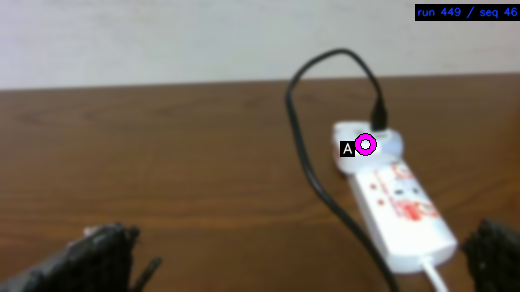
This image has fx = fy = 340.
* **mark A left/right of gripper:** Right.
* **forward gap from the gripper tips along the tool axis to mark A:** 9.3 inches.
